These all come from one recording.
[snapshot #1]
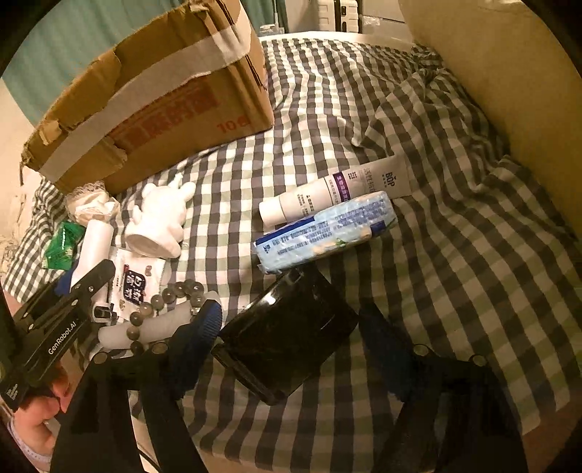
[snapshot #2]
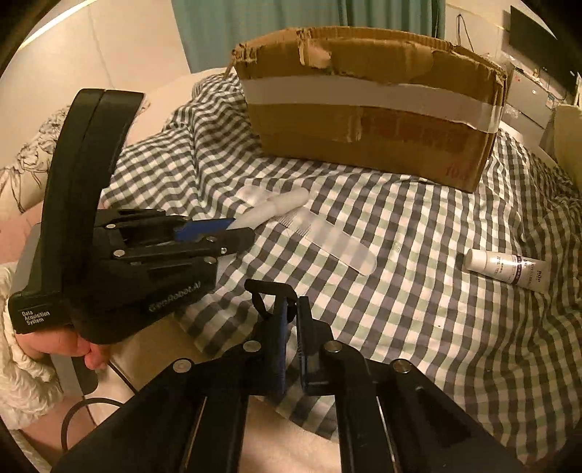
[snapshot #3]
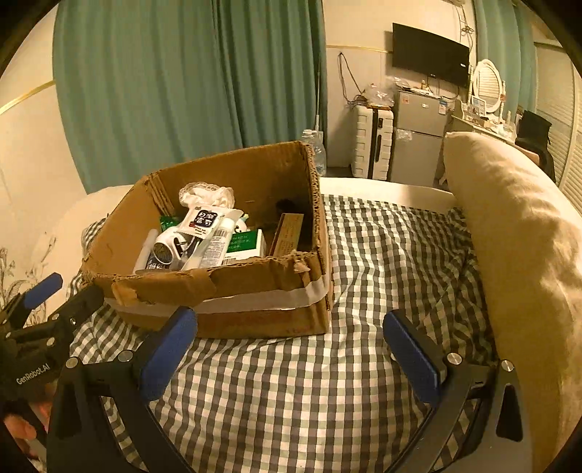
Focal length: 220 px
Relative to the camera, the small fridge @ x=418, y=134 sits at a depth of 51.8 inches.
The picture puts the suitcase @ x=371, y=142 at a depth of 55.1 inches.
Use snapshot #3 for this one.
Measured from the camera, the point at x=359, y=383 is 8.3 inches away.
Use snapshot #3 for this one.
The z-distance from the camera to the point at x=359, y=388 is 8.1 inches.
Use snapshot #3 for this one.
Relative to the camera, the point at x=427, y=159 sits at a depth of 56.2 inches.
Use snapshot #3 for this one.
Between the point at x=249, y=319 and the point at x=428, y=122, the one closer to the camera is the point at x=249, y=319.
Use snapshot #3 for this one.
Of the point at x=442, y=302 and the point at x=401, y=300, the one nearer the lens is the point at x=442, y=302.
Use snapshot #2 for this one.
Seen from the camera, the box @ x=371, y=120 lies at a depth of 6.7 inches.
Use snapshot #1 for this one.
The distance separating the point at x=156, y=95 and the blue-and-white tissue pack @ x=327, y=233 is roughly 6.2 inches.
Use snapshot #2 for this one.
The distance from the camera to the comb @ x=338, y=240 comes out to 6.8 inches.
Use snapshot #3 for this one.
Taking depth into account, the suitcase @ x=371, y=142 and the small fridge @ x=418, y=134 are 15.5 inches apart.
